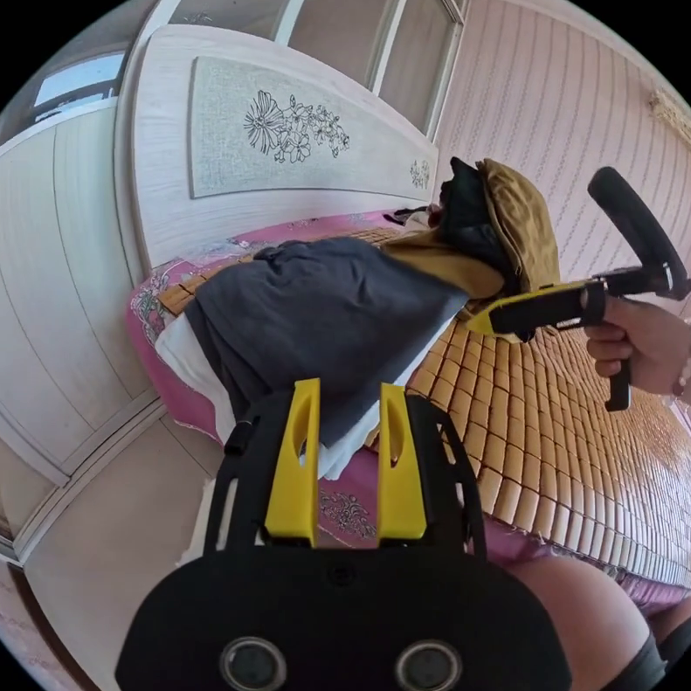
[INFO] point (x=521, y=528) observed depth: 15.0 cm.
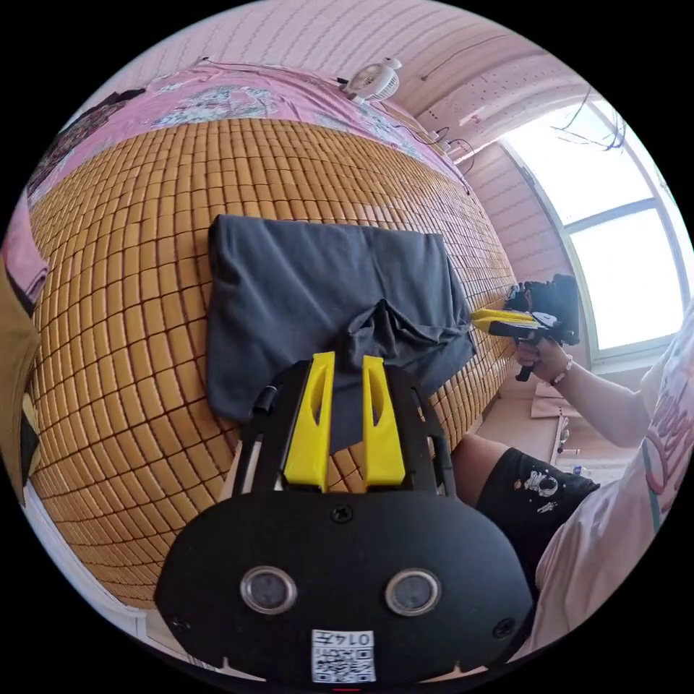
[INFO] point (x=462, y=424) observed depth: 38.9 cm.
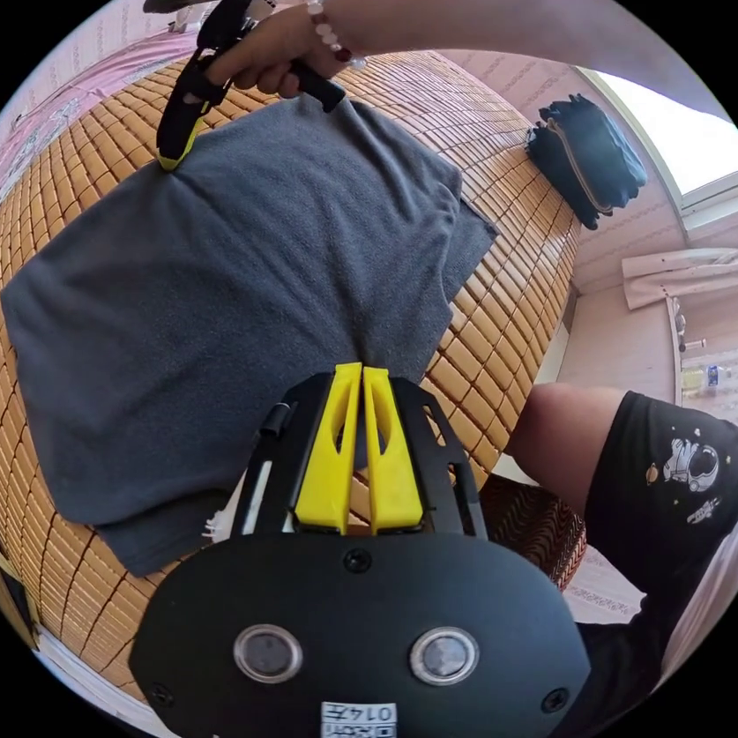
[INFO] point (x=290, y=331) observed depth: 15.6 cm.
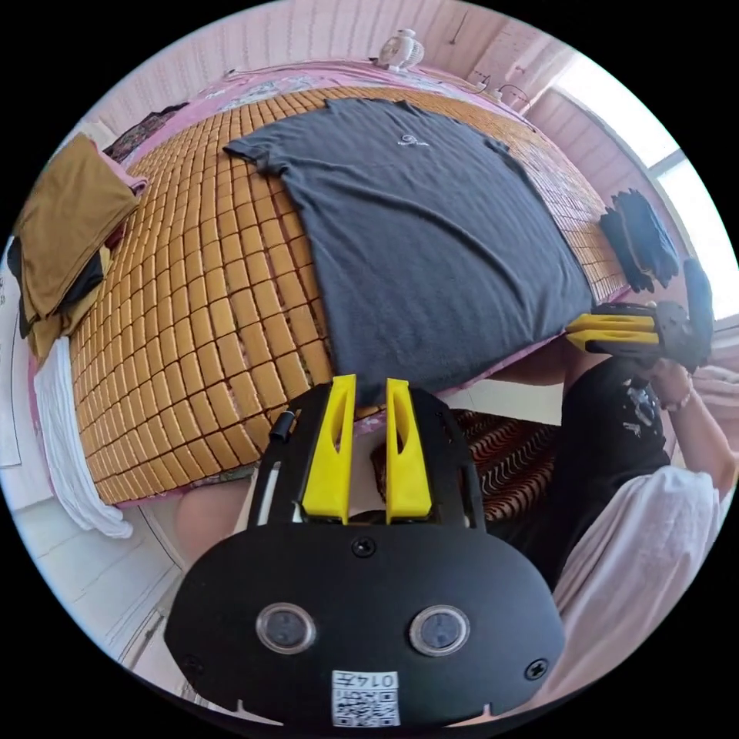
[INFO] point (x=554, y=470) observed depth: 23.3 cm.
